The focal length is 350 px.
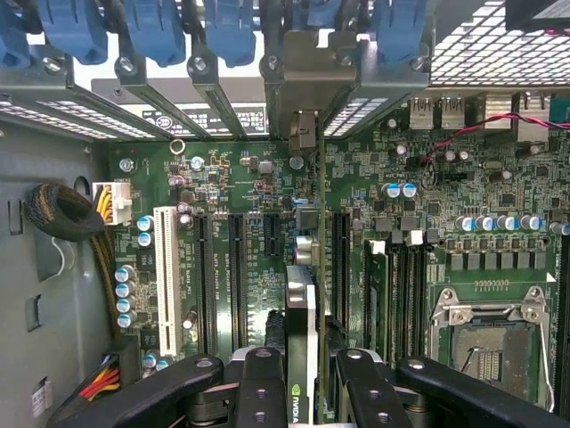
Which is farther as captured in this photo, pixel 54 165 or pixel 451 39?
pixel 54 165

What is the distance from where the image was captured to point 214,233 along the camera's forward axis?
0.688ft

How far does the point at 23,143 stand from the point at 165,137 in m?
0.067

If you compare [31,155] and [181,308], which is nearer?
[31,155]

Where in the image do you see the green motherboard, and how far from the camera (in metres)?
[445,177], 0.202 metres

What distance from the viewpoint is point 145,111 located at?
13.8cm

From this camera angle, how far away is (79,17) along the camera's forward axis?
0.082 meters

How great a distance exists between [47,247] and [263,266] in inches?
4.35

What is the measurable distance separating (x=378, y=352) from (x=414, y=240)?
0.248 ft

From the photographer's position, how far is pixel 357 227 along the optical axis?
0.694 ft

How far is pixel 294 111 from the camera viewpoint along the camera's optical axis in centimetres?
13.6

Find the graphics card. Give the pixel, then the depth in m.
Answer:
(300, 311), 0.131 m

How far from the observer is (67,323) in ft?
0.573

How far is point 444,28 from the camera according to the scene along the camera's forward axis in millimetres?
106

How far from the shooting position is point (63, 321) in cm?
17.2

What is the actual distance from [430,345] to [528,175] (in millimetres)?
121

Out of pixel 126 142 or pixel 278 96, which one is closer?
pixel 278 96

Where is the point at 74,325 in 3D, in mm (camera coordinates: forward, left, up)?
(180, 109, -56)

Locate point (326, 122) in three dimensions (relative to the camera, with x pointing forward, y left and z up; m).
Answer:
(0.154, -0.018, 0.042)
